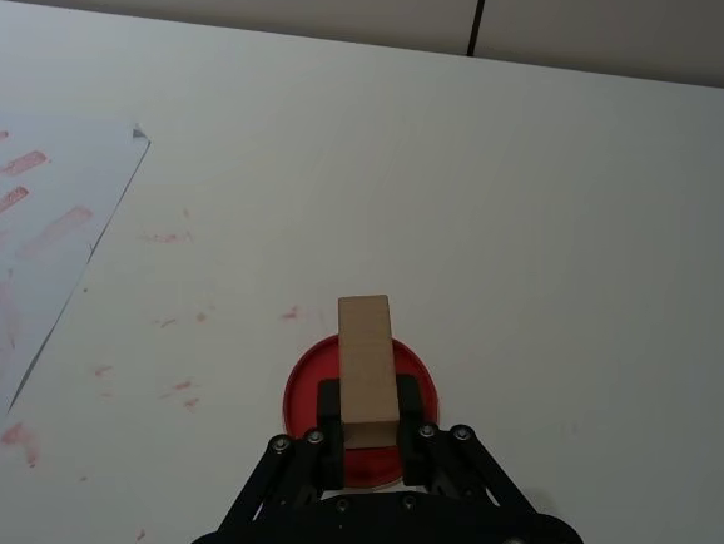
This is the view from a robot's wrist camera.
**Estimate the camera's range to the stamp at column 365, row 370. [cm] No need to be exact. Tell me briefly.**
The depth is 16 cm.

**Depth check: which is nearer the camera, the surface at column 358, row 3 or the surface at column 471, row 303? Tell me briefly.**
It's the surface at column 471, row 303.

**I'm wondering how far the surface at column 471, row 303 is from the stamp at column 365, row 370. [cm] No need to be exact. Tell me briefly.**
The distance is about 10 cm.

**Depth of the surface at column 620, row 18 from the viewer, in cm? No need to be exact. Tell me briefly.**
30 cm.

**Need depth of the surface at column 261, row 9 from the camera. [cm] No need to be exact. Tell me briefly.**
The depth is 35 cm.

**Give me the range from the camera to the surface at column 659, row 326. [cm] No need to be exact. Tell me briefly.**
24 cm or so.

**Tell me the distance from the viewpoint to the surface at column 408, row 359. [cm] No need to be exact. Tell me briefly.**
Around 21 cm.

